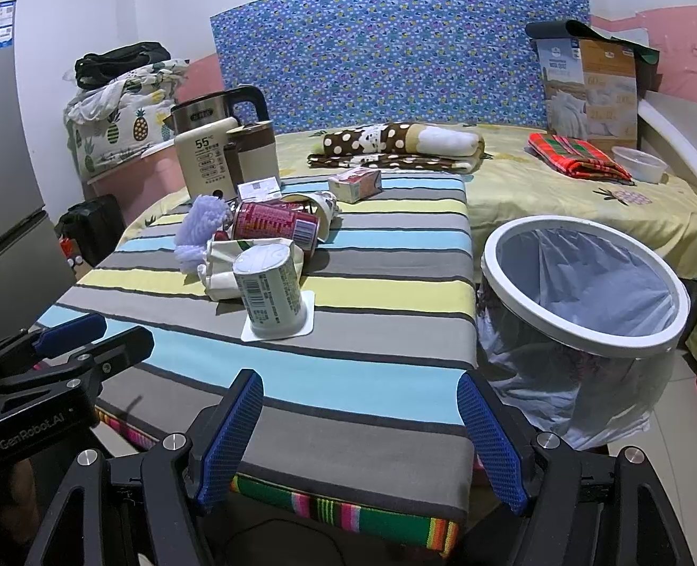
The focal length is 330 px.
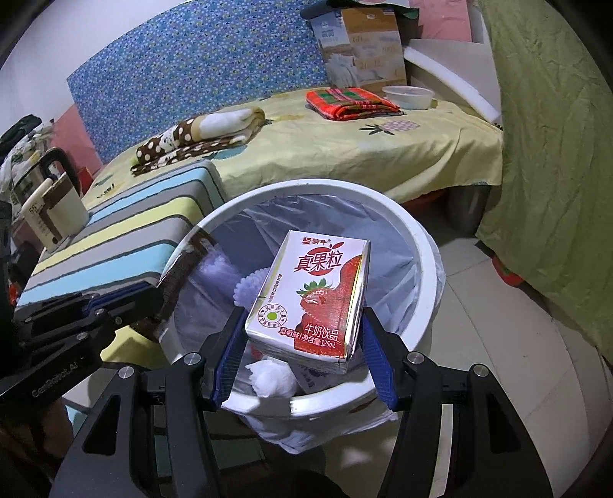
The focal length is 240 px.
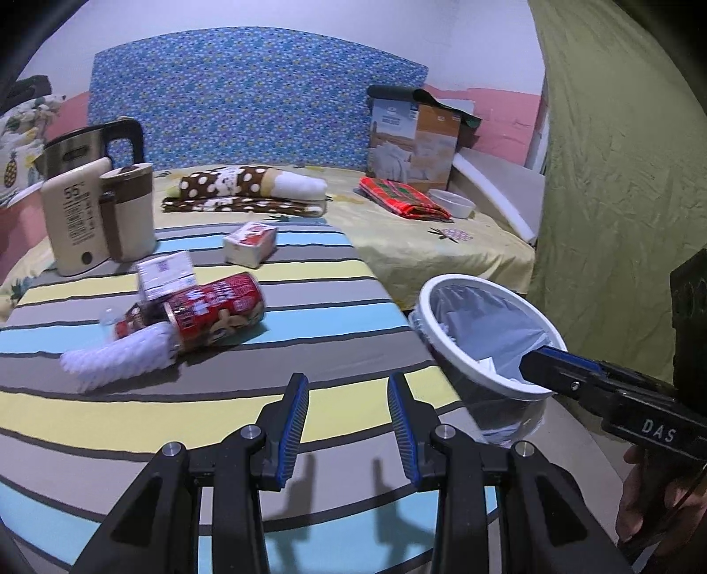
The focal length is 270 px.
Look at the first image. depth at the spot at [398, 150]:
86.1 centimetres
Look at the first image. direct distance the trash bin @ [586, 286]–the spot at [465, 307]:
25.0 centimetres
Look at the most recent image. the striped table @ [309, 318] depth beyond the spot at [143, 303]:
8.6 centimetres
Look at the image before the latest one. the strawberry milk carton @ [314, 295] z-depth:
10.9 centimetres
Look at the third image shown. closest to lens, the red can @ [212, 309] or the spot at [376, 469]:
The spot at [376, 469]
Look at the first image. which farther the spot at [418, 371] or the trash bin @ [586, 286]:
The trash bin @ [586, 286]
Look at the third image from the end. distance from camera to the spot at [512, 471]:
6.2 centimetres
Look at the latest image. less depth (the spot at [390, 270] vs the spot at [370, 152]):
The spot at [390, 270]
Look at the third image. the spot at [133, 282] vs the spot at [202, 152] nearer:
The spot at [133, 282]
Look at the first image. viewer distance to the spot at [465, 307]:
25.3 centimetres
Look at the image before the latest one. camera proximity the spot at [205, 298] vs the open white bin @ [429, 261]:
The open white bin @ [429, 261]
